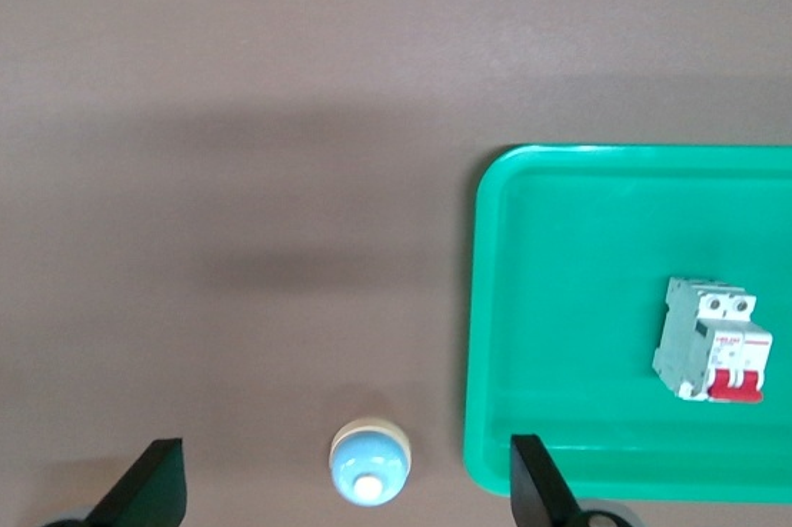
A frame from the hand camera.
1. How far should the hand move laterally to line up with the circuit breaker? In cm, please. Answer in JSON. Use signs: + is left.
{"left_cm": -21.7}
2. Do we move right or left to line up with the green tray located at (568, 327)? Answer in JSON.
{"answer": "right"}
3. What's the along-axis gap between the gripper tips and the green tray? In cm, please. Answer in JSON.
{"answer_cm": 24.2}
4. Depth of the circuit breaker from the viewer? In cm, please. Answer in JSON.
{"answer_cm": 33.8}
